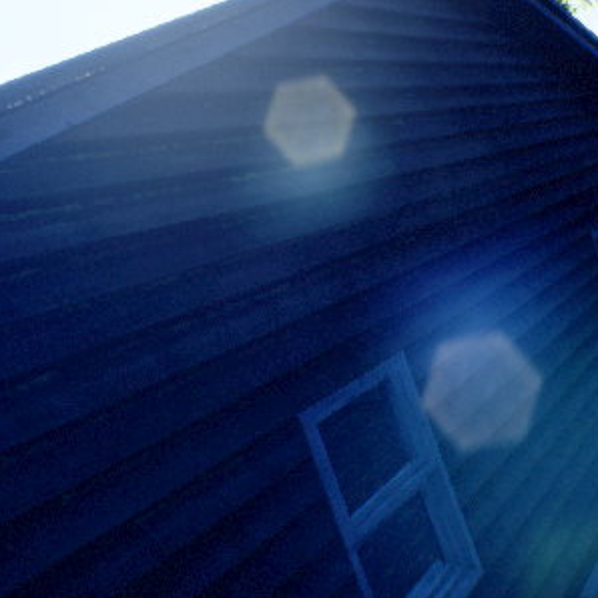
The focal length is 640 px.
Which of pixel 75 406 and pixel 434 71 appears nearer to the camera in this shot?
pixel 75 406

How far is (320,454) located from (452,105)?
136 inches

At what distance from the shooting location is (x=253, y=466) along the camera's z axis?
11.1 ft

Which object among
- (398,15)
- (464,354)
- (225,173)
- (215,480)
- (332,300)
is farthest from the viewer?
(398,15)

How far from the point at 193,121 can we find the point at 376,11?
93.1 inches

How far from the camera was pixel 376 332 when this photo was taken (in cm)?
422

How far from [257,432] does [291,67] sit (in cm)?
237

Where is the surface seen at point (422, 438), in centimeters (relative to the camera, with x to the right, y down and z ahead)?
(84, 91, 431)

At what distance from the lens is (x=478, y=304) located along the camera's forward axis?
513 cm

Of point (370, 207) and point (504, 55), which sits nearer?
point (370, 207)

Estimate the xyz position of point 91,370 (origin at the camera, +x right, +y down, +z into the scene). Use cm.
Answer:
(-87, 29, 295)

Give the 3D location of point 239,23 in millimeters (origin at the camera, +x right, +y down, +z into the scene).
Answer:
(-295, -1422, 3234)

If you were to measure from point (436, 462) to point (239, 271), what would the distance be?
1910mm

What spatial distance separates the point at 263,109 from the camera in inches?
156

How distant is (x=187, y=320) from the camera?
331cm

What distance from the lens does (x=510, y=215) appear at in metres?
5.85

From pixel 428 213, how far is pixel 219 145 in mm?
1939

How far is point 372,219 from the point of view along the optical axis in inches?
175

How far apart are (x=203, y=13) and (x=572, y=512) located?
4855 mm

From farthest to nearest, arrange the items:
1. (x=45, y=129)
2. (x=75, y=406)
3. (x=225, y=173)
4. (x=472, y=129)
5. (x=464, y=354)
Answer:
(x=472, y=129)
(x=464, y=354)
(x=225, y=173)
(x=75, y=406)
(x=45, y=129)

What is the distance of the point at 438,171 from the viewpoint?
5.16 m

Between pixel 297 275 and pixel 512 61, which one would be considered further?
pixel 512 61

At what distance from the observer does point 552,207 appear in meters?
6.54
